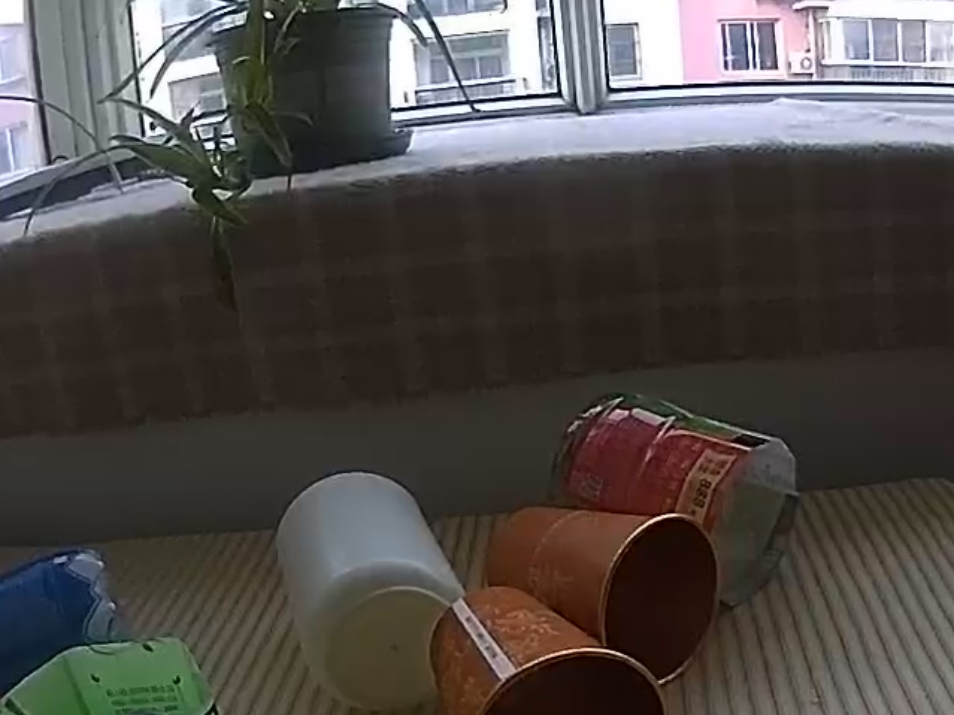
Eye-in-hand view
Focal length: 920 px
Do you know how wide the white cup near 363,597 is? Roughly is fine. I'd estimate 7 cm.
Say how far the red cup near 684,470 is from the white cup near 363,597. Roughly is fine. Somewhere around 15 cm.
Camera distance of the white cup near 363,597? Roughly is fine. Somewhere near 34 cm.
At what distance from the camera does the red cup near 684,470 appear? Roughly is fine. The red cup near 684,470 sits about 40 cm away.
